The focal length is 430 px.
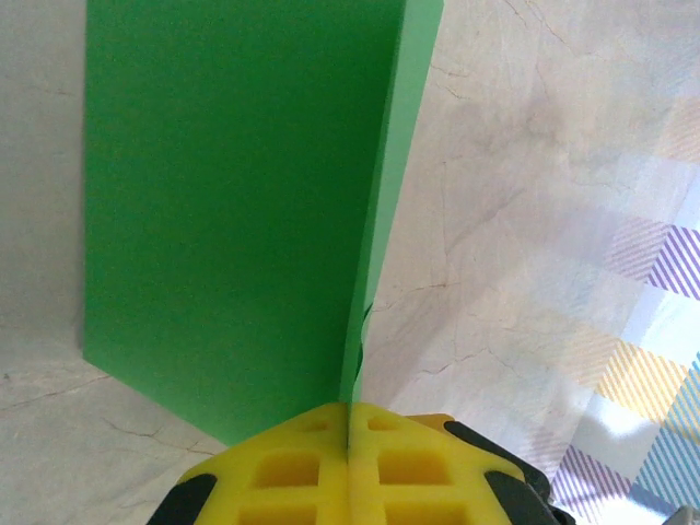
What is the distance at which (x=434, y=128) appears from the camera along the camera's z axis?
15.1 cm

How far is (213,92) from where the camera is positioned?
0.276ft

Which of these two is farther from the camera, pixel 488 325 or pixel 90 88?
pixel 488 325

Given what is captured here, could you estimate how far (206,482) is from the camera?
61 millimetres

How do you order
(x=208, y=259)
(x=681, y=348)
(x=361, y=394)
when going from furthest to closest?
(x=681, y=348) > (x=361, y=394) > (x=208, y=259)

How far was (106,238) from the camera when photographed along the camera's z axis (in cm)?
8.8

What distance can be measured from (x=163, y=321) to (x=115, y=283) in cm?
1.3

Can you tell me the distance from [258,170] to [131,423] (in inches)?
2.89

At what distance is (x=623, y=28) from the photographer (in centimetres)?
23.2

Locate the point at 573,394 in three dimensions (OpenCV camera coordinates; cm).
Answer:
(25.7, 14.6, 47.6)

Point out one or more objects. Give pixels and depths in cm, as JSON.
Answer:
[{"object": "paper", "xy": [230, 219], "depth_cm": 9.5}]

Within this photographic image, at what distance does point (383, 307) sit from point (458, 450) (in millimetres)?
100

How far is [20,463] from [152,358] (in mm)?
35

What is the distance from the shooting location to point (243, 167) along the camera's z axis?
9.3 centimetres

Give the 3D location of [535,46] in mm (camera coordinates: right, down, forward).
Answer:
(80, -91, 177)

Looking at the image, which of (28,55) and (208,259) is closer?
(28,55)

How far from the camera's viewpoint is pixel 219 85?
0.084 metres

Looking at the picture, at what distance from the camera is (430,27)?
13.1 cm
